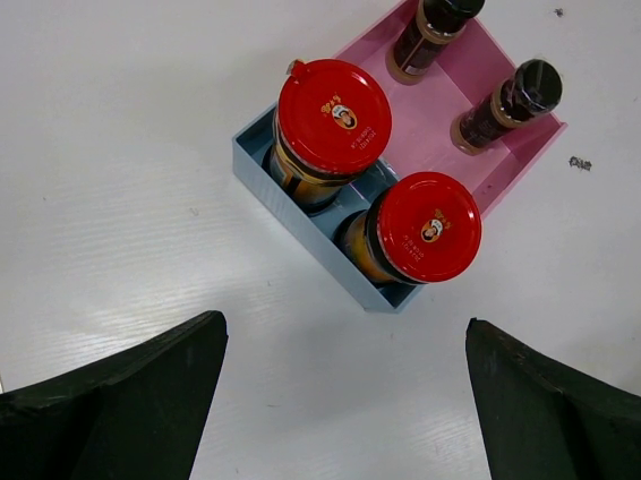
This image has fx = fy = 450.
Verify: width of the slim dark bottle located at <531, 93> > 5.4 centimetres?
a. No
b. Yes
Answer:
a.
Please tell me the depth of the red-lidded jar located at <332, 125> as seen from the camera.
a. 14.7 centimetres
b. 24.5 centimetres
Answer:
b.
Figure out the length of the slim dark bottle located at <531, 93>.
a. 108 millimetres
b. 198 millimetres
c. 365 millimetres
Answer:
a.
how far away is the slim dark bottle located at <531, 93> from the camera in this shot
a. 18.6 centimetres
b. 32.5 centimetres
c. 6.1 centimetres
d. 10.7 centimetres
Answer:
b.
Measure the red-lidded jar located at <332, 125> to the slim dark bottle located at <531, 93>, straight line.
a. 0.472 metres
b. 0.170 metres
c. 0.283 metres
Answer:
b.
